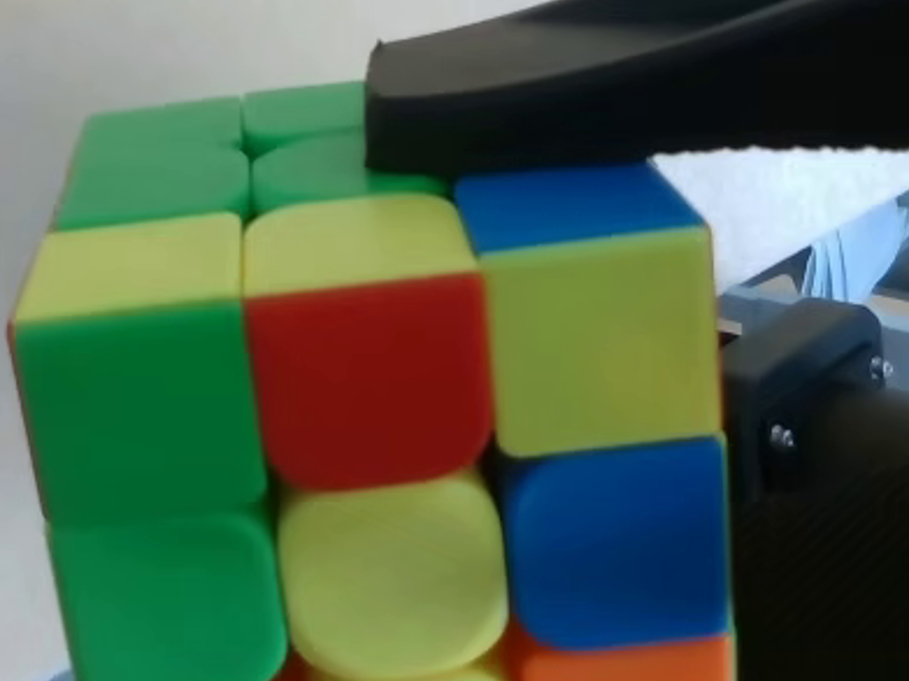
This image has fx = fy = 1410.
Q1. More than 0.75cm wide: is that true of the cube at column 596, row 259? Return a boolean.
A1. true

